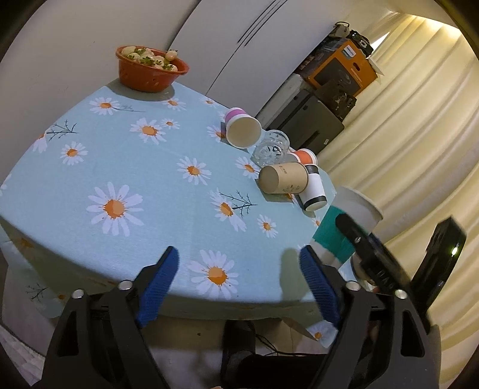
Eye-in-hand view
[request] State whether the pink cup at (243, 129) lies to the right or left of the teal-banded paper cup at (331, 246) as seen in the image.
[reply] Left.
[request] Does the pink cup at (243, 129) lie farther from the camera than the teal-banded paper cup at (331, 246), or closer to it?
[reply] Farther.
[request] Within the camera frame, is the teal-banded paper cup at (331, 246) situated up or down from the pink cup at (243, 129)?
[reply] Down.
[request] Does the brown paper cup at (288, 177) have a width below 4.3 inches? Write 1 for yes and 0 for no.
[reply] 1
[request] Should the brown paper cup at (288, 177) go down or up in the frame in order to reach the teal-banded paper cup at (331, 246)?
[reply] Down.
